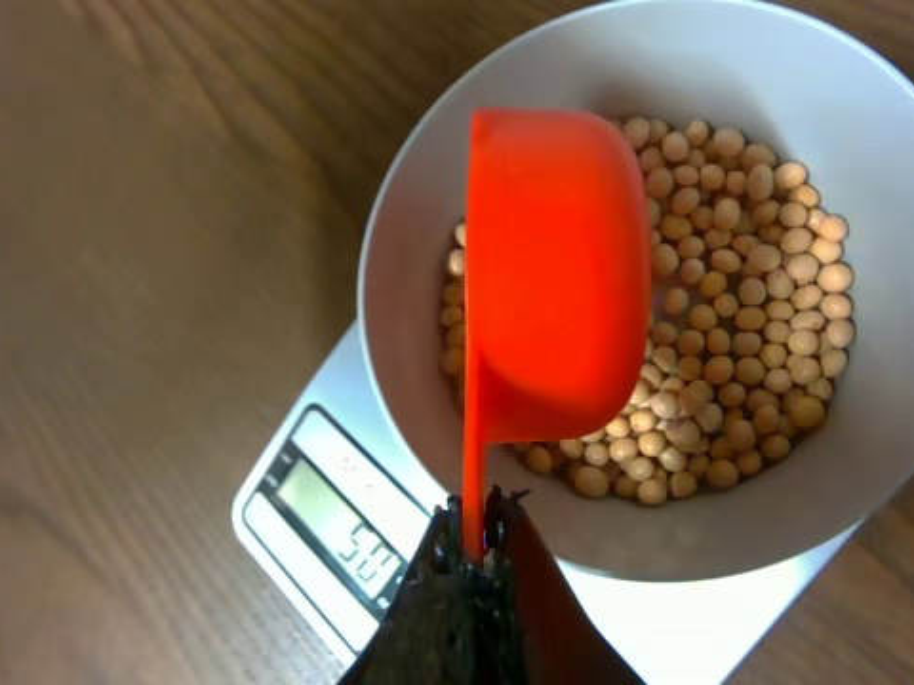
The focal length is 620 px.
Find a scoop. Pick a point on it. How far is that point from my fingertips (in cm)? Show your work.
Where the fingertips would meet: at (461, 565), depth ≈ 9.5 cm
Scoop: at (558, 215), depth ≈ 9.3 cm
Ahead = object depth - fingertip depth = 9.3 - 9.5 = -0.2 cm
Right of the fingertips ≈ 1.5 cm
Down from the fingertips ≈ -5.3 cm
Total distance = √(ahead² + right² + down²) = √((-0.2)² + 1.5² + (-5.3)²) = 5.5 cm
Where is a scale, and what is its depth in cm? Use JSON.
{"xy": [339, 495], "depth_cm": 20.9}
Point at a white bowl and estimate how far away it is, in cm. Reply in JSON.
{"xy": [745, 65], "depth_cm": 13.2}
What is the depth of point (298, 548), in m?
0.21
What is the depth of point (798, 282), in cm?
14.6
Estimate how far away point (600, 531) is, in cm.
13.6
